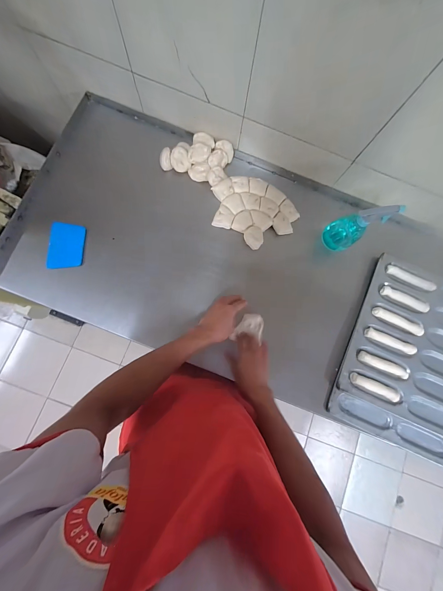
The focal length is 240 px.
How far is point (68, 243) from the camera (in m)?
0.635
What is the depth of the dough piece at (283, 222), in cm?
68.1
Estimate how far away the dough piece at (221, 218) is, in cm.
67.3
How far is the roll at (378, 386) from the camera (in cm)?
60.7
